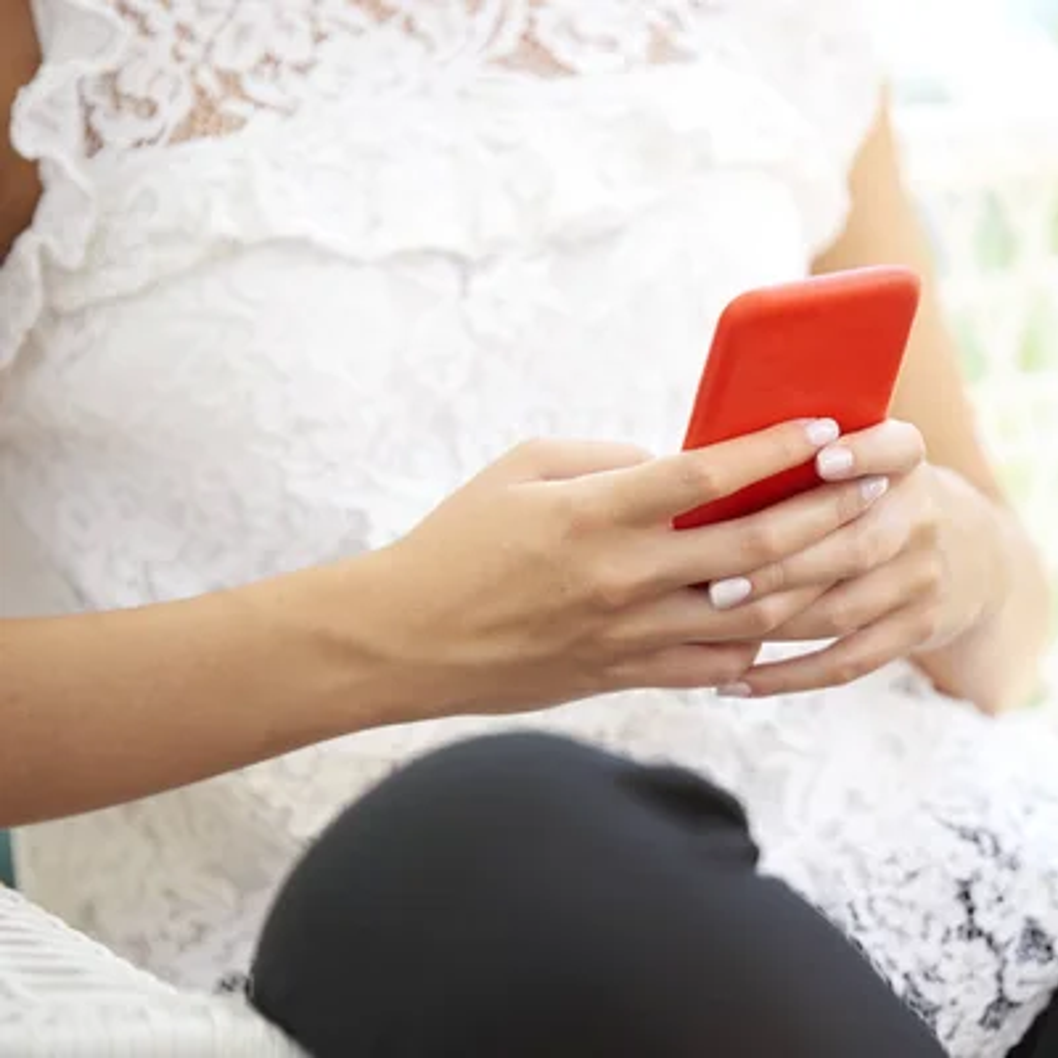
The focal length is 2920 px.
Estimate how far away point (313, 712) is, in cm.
91.9
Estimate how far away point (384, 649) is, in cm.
91.7
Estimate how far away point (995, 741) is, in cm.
110.0
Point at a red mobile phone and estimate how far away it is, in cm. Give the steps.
Position in the image: (802, 368)
Endpoints: (675, 525), (900, 268)
Size in pixels = √((900 - 675)² + (525 - 268)²) = 342 px
Physical size ≈ 10.2 cm
Depth = focal length · physical size / size in pixels = 2920 · 10.2 / 342 = 87.1 cm
